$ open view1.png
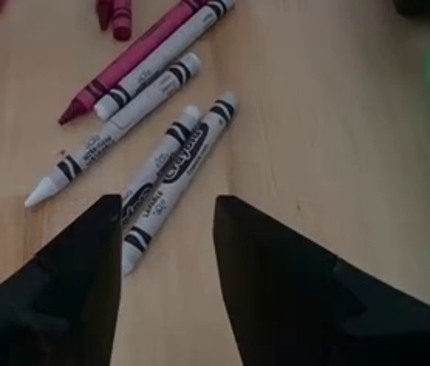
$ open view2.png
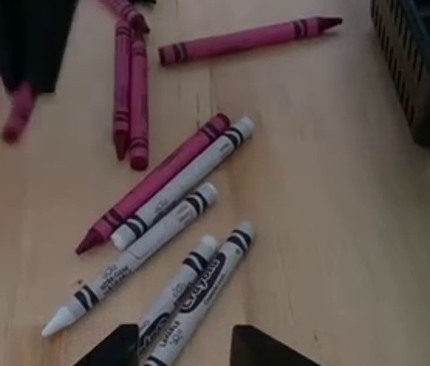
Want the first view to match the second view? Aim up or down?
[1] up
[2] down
1
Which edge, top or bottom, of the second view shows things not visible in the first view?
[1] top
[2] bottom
1
